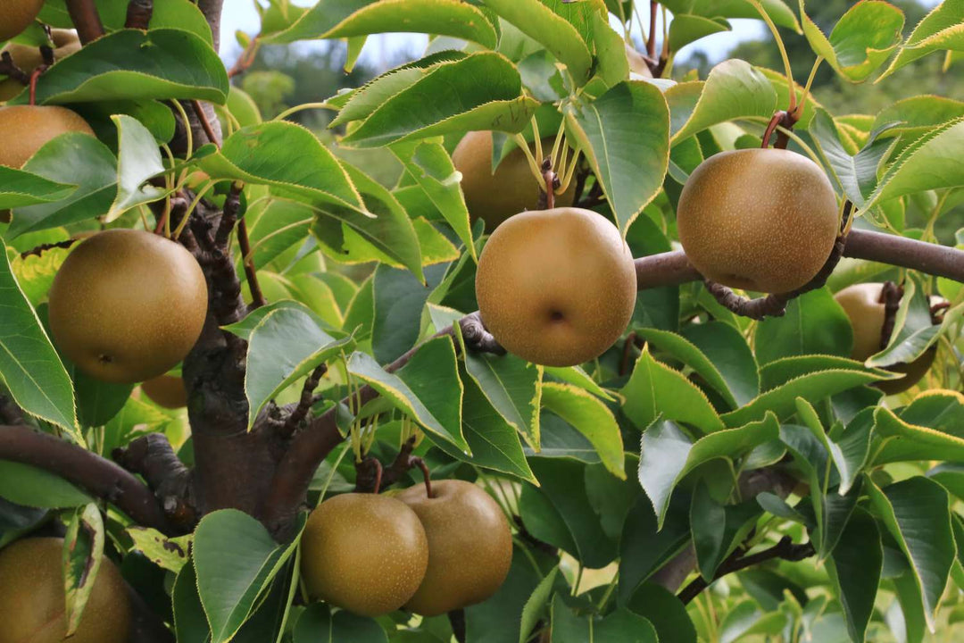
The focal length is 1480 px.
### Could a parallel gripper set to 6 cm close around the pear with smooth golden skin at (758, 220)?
No

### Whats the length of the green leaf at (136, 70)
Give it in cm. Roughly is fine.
Approximately 11 cm

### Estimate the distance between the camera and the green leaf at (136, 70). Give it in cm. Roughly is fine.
Approximately 78 cm

